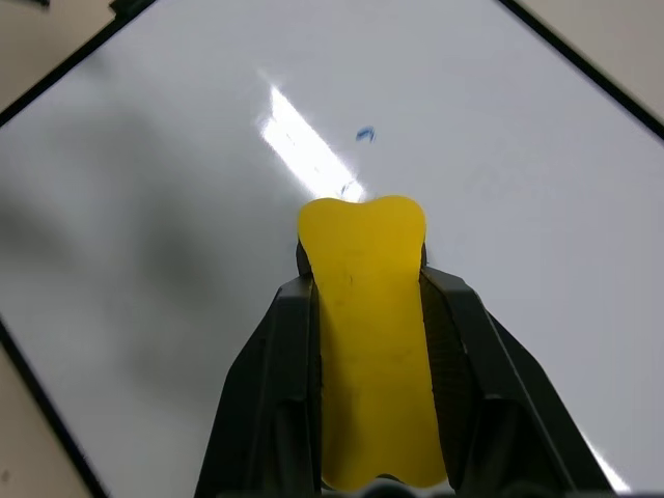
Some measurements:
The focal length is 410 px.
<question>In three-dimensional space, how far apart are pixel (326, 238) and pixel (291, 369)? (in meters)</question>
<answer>0.043 meters</answer>
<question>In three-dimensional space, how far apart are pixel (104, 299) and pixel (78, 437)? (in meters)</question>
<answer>0.042 meters</answer>
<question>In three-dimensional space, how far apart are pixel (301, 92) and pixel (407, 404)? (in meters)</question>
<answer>0.105 meters</answer>
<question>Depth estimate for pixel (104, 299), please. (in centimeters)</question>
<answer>13.1 centimeters</answer>
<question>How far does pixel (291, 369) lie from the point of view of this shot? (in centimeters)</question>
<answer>6.5 centimeters</answer>
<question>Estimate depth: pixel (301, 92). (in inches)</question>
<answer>5.5 inches</answer>
